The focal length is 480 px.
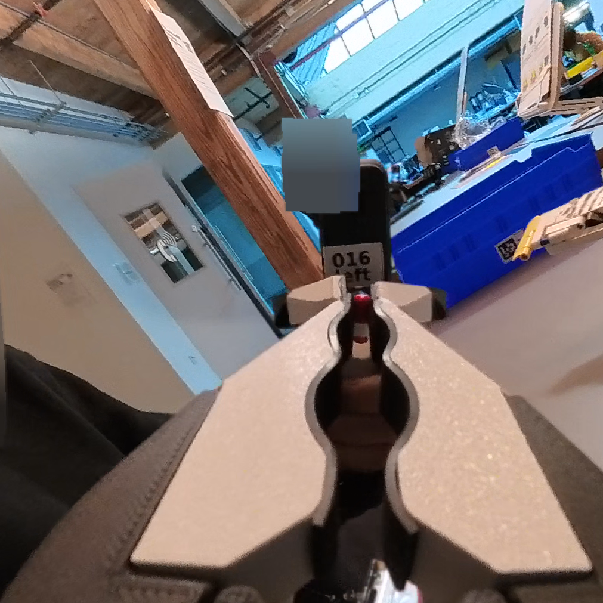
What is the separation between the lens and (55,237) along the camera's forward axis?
4.278 meters

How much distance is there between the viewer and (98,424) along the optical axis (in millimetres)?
404

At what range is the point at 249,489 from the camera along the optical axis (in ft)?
0.242

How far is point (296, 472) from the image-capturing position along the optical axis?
76 mm

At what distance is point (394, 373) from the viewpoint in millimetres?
99

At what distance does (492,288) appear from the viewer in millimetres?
604

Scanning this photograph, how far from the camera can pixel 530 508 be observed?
0.214 feet

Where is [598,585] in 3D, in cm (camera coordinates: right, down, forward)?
(3.8, 3.7, 5.4)

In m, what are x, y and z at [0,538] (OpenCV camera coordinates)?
(-0.156, 0.128, 0.268)

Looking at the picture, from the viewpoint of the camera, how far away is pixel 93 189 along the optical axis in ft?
16.069

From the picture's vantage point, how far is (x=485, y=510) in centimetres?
6.6

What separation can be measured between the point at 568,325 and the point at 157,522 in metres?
0.415

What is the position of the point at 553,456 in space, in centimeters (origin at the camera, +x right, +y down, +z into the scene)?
(4.3, 2.7, 7.4)
